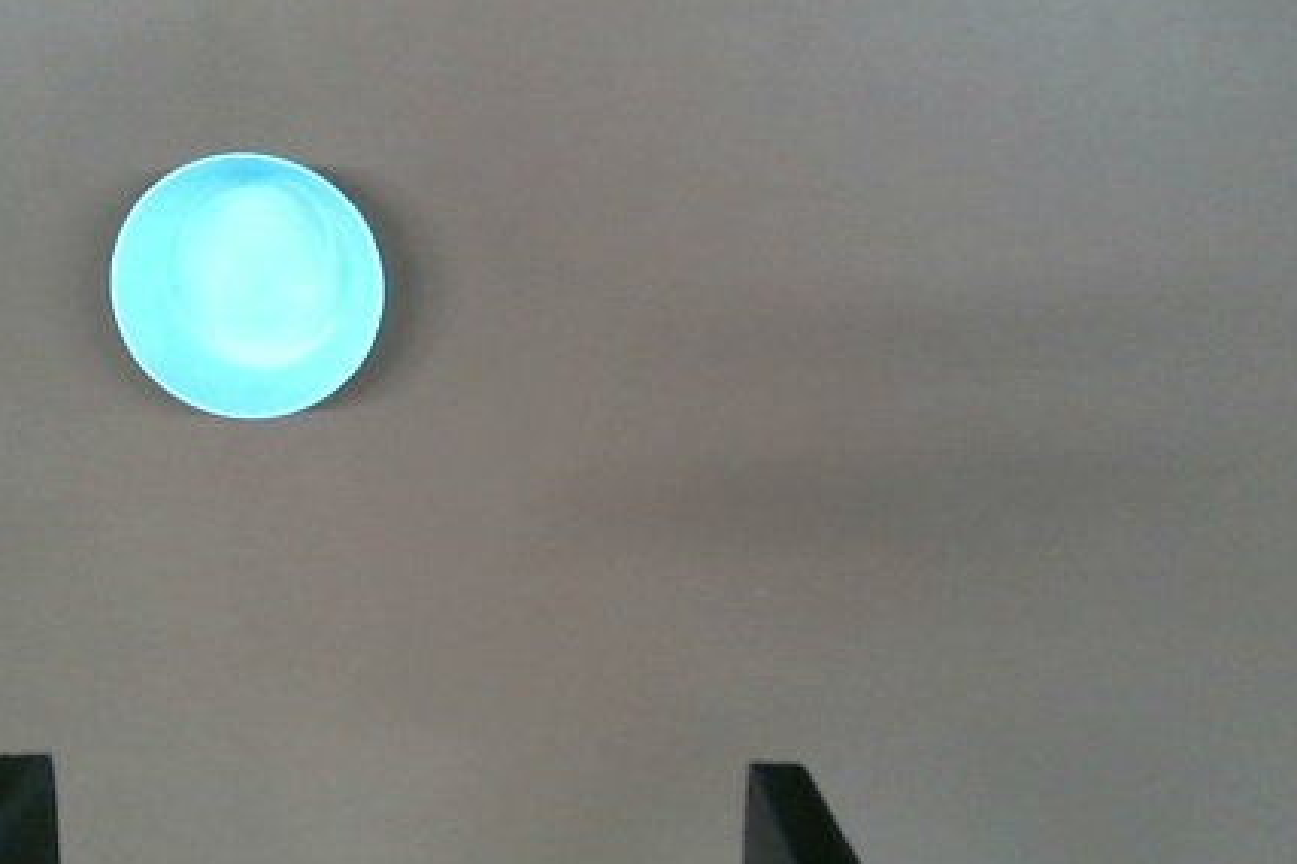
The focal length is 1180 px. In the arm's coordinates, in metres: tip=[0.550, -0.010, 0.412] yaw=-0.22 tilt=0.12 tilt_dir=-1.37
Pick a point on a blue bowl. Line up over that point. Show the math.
Blue bowl: at (246, 289)
Where the gripper would land: (416, 298)
Offset right in the picture ~ -0.080 m
Offset up in the picture ~ 0.007 m
Picture right, in the arm's axes = (cos(yaw), sin(yaw)) = (cos(-0.22), sin(-0.22)) = (0.976, -0.218)
Picture up, in the arm's axes = (-sin(yaw), cos(yaw)) = (0.218, 0.976)
Move = offset right * picture right + offset up * picture up = -0.080 * (0.976, -0.218) + 0.007 * (0.218, 0.976) = (-0.077, 0.024) m
Goal = tip + move = (0.550, -0.010) + (-0.077, 0.024) = (0.473, 0.014) m
Length of the move = sqrt((-0.077)**2 + 0.024**2) = 0.081 m
Lined up to begin with (within 0.02 m)? 0.081 >= 0.02, so no
